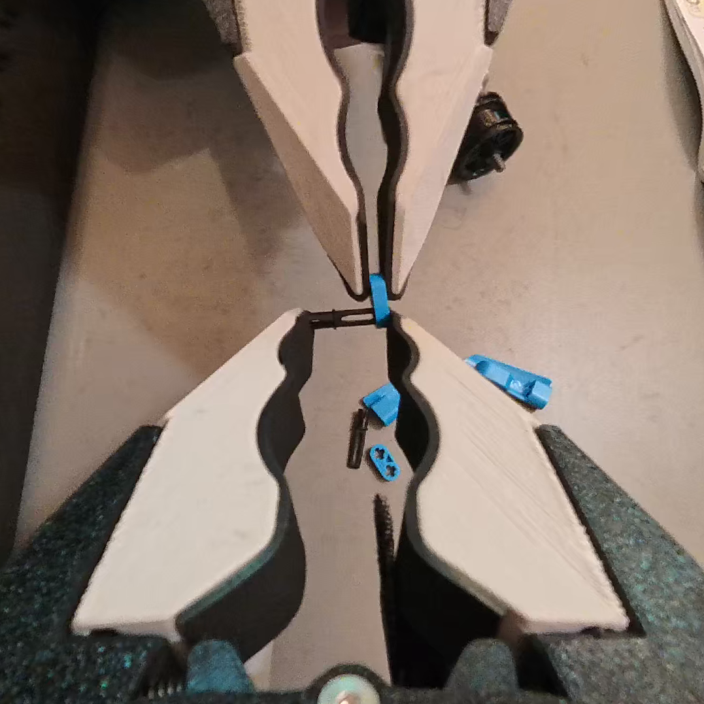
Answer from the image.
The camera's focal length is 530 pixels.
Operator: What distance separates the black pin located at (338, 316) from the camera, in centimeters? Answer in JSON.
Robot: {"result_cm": 14.6}
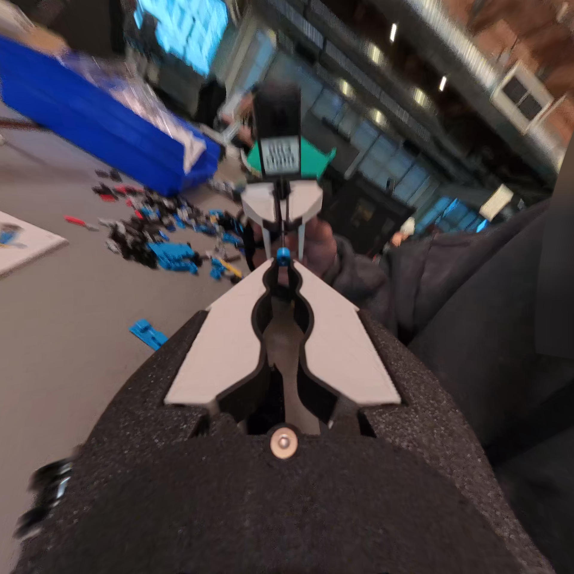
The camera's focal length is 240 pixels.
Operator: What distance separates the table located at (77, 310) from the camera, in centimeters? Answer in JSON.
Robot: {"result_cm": 19.1}
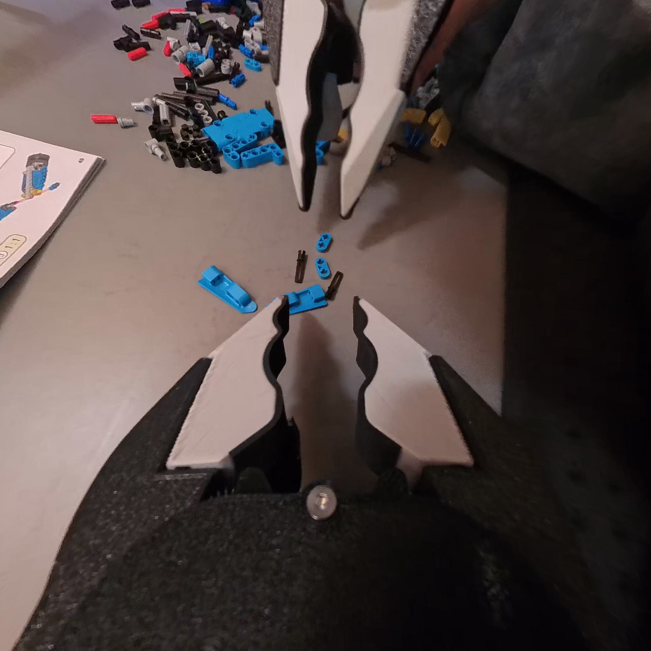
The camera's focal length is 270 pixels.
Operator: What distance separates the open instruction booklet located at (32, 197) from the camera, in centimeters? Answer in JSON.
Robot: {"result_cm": 17.5}
